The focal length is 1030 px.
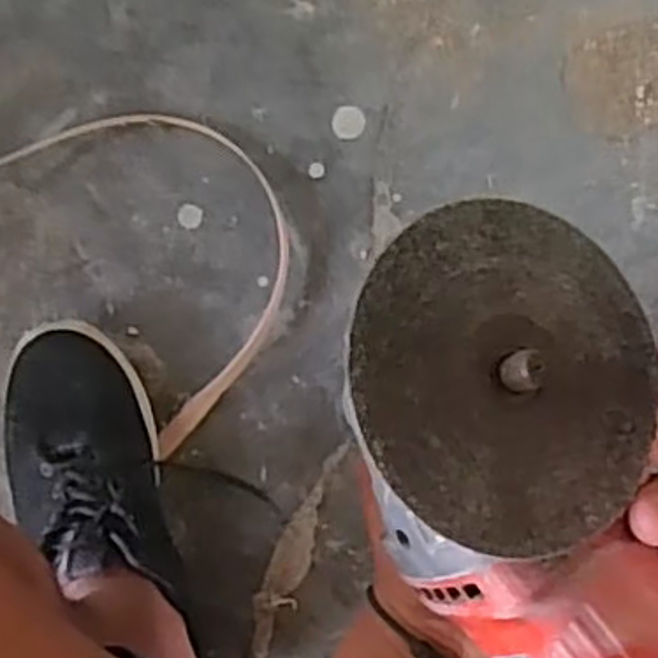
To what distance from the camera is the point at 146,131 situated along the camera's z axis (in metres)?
0.73

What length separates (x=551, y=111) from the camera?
69.8 centimetres

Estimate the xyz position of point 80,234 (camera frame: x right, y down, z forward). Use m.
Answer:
(-0.171, -0.063, 0.732)

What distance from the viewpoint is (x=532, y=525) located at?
25.3 centimetres

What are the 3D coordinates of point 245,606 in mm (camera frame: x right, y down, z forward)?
(-57, 190, 699)

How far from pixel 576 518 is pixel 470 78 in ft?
1.62

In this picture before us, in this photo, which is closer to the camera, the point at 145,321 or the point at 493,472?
the point at 493,472

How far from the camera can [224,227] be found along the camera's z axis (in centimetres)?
71.9

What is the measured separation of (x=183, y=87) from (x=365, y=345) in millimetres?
521

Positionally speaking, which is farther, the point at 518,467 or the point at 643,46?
the point at 643,46

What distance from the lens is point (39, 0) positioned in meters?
0.75

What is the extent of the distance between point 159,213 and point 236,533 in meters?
0.23

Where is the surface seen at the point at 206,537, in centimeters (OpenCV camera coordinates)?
(-8.4, 14.4, 70.7)

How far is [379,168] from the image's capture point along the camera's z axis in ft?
2.32

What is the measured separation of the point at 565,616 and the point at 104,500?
433 mm

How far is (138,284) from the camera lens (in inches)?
28.59

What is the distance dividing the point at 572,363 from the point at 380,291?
0.06 m

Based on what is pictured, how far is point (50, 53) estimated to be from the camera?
741 millimetres

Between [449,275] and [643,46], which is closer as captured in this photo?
[449,275]

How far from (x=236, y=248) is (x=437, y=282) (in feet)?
1.53

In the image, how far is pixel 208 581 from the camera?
704 mm
